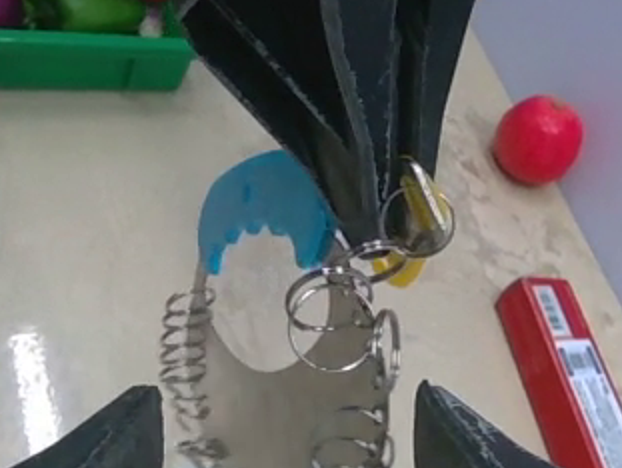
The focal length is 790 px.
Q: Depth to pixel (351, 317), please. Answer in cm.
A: Pixel (351, 317) sits 21.4cm from the camera.
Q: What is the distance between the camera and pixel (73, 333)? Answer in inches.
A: Along the camera's viewing axis, pixel (73, 333) is 19.8in out.
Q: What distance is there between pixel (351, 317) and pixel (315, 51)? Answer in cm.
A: Between pixel (351, 317) and pixel (315, 51), the distance is 7.1cm.
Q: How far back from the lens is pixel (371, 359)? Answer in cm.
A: From the viewpoint of this photo, pixel (371, 359) is 21.1cm away.
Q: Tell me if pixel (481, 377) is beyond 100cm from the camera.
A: No.
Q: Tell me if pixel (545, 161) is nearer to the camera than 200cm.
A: Yes.
